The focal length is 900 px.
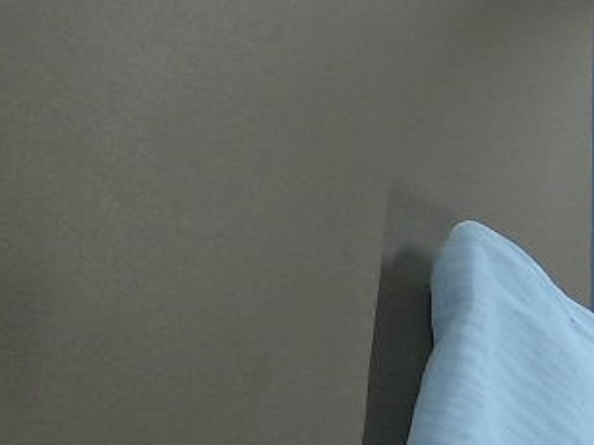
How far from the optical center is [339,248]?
0.30 m

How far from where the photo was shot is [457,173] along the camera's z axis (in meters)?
0.35

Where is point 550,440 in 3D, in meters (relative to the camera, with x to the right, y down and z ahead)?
(0.089, 0.076, 0.323)

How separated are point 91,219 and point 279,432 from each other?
0.272 ft

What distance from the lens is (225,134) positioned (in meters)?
0.27

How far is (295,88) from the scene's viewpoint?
0.30 meters

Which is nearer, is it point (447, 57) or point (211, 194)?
point (211, 194)

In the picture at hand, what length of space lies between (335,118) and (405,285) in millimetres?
62

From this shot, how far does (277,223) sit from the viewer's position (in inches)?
11.03

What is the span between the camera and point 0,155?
0.729 ft

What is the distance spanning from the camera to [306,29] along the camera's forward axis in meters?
0.31

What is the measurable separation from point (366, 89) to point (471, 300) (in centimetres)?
8.5

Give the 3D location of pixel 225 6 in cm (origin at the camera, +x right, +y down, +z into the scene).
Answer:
(-2.3, -7.0, 28.7)

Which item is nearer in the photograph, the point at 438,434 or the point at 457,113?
the point at 438,434

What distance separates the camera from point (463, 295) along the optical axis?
0.30 m

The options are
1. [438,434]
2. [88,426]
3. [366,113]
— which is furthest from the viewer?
[366,113]

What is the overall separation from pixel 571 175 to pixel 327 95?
0.15m

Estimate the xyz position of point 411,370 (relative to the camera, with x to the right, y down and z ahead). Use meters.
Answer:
(0.038, 0.050, 0.307)

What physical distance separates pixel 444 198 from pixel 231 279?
0.361 ft

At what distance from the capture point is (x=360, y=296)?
29.8cm

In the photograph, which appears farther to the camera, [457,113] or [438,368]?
[457,113]

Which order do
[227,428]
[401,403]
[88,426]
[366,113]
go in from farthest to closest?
1. [366,113]
2. [401,403]
3. [227,428]
4. [88,426]
